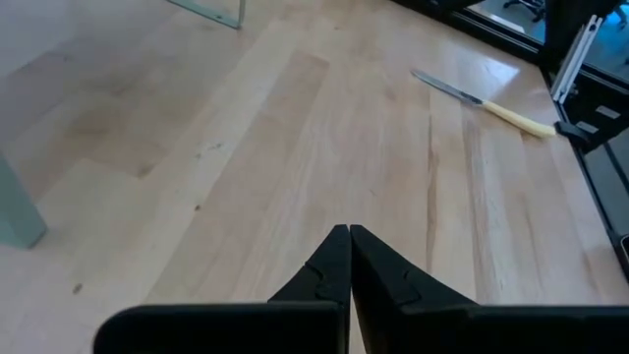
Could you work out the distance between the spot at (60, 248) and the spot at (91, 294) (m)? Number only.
0.037
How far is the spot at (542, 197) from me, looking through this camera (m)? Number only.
0.362
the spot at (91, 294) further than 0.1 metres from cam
Yep.
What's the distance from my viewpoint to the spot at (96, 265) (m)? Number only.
0.192
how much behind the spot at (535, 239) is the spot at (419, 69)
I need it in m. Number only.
0.155
